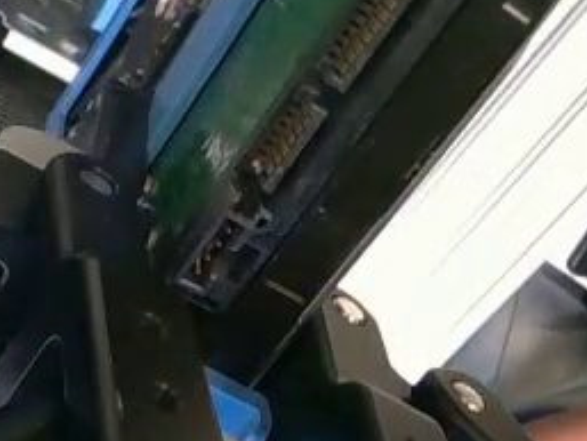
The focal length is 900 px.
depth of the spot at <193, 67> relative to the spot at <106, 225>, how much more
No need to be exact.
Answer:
Relative to the camera, the spot at <193, 67> is deeper than the spot at <106, 225> by 3 centimeters.
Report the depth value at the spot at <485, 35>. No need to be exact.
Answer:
The spot at <485, 35> has a depth from the camera of 10 centimeters.
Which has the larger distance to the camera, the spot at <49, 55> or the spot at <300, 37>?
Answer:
In terms of distance to the camera, between the spot at <49, 55> and the spot at <300, 37> the larger belongs to the spot at <49, 55>.
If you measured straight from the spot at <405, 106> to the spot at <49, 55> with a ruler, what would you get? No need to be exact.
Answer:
The spot at <405, 106> and the spot at <49, 55> sit about 22 centimeters from each other.
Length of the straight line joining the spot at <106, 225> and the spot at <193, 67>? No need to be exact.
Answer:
The spot at <106, 225> and the spot at <193, 67> sit about 4 centimeters from each other.
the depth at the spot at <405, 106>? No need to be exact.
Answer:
The depth of the spot at <405, 106> is 11 centimeters.
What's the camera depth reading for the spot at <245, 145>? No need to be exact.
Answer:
The spot at <245, 145> sits 11 centimeters from the camera.
